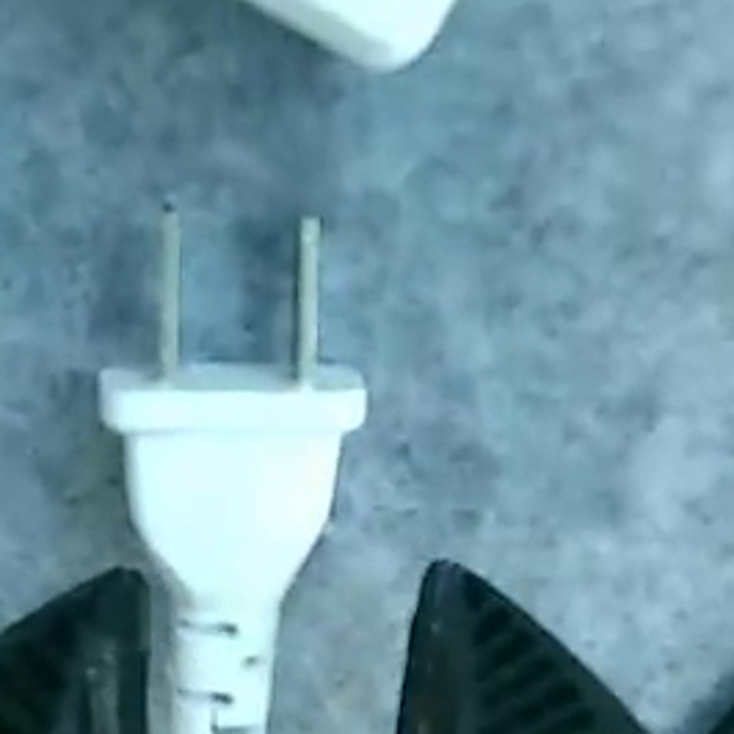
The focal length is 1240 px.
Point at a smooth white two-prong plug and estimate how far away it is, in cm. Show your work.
Location: (233, 442)
Endpoints: (124, 451), (330, 514)
Apparent size = sqrt((330 - 124)**2 + (514 - 451)**2) = 215 px
Actual size ~ 1.9 cm
Depth = focal length * actual size / apparent size = 1240 * 1.9 / 215 = 11.0 cm
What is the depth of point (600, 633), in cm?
13.0
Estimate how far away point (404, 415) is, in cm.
12.1
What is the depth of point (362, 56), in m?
0.094
